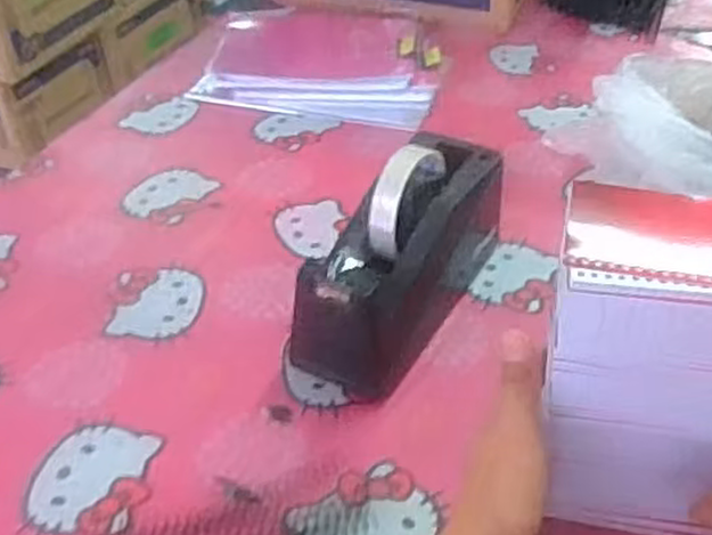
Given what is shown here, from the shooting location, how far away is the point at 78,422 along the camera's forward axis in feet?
1.906

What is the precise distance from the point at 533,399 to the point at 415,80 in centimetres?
56.0

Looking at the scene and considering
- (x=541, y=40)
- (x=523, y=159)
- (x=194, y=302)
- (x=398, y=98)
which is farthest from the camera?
(x=541, y=40)

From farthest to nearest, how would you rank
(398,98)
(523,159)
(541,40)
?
(541,40), (398,98), (523,159)

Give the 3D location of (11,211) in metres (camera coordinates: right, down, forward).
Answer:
(-0.298, -0.051, 0.776)

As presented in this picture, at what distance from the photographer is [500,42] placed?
3.265ft

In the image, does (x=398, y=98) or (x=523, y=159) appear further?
(x=398, y=98)

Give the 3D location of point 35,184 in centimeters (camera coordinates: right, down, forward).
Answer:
(-29.0, -7.9, 80.8)

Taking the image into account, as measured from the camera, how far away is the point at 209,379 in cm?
60.2

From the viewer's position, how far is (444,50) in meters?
0.982

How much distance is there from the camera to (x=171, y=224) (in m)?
0.748

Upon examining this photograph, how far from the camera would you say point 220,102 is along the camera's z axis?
908 mm

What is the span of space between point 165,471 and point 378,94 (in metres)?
0.491

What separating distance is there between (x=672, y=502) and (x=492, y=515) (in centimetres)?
13.1

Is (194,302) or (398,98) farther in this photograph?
(398,98)

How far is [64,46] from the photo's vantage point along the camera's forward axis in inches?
85.50

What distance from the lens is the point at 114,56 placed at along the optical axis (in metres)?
2.377

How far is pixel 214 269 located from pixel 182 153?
7.84 inches

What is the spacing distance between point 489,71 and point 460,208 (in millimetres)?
396

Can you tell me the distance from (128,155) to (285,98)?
17.2 centimetres

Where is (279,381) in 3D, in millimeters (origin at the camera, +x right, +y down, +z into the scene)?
(-50, 78, 600)

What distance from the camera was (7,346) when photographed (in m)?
0.640
